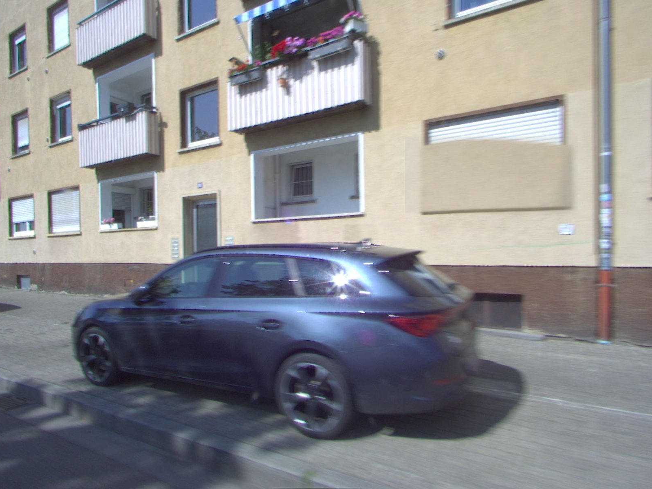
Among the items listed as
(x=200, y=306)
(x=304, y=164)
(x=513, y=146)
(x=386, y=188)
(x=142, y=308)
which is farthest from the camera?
(x=304, y=164)

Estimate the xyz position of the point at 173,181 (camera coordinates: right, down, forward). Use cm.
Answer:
(-373, -147, 969)

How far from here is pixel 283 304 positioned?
320cm

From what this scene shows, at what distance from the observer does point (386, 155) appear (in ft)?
22.5

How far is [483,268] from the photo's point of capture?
610cm

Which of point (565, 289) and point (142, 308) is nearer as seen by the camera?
point (142, 308)

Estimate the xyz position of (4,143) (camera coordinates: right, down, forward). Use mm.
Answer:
(-11915, -3584, 14542)

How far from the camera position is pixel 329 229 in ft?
24.5

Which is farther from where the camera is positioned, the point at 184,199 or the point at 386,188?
the point at 184,199

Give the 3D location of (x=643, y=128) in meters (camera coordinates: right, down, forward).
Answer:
(3.98, -1.40, 5.18)

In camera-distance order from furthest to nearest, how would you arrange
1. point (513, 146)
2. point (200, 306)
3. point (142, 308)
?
point (513, 146) > point (142, 308) > point (200, 306)

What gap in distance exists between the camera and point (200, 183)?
921 centimetres

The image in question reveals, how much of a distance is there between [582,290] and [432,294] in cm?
359

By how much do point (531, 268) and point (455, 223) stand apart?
4.07 ft

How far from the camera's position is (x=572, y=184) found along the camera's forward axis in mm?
5512

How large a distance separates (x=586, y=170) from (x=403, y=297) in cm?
406

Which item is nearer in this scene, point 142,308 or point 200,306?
point 200,306

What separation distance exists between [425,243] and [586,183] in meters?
2.28

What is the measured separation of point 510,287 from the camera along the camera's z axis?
19.4 ft

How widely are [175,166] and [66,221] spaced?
5512 millimetres

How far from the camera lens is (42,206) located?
42.8ft

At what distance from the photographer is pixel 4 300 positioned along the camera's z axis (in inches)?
422

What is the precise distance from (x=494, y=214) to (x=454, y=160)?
3.40ft
